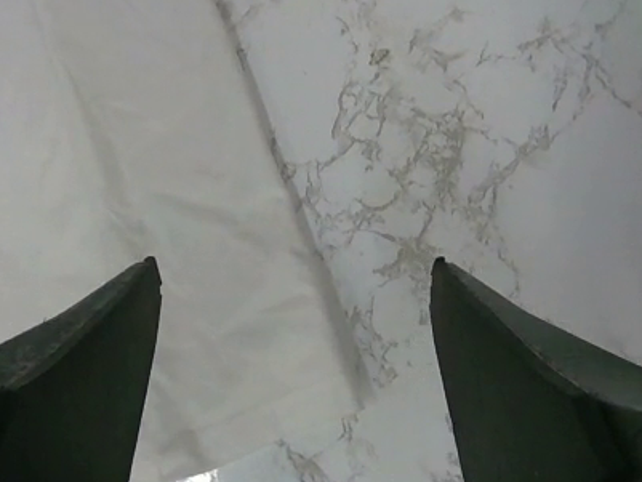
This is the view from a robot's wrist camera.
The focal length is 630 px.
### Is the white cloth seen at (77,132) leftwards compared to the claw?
Yes

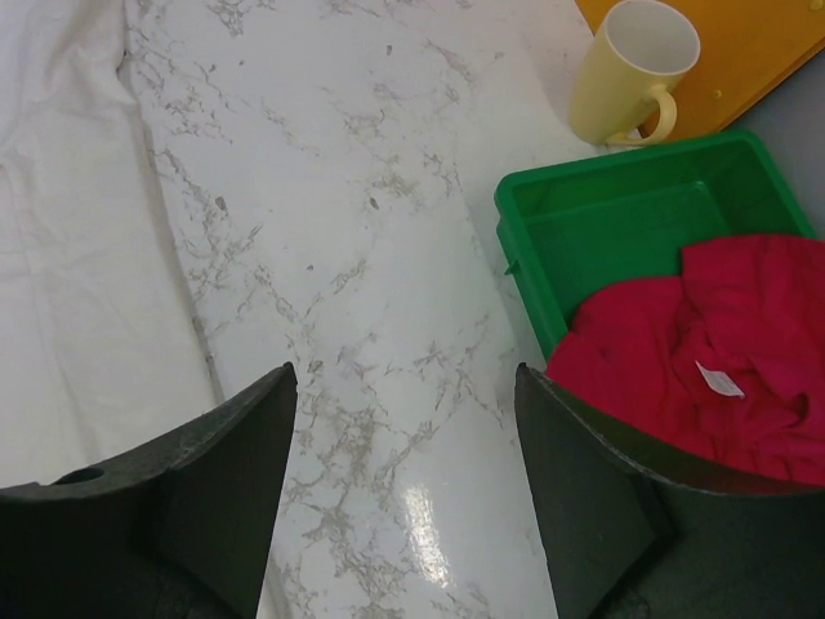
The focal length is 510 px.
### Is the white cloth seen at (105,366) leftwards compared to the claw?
Yes

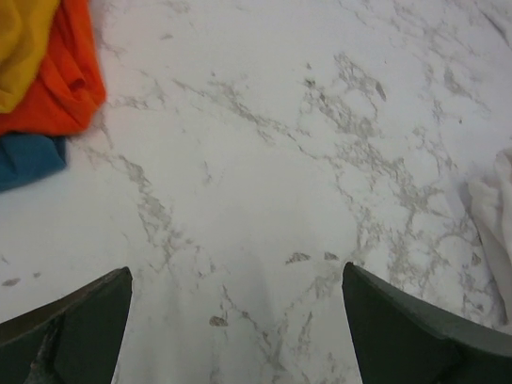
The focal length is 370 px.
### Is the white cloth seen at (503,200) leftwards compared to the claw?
No

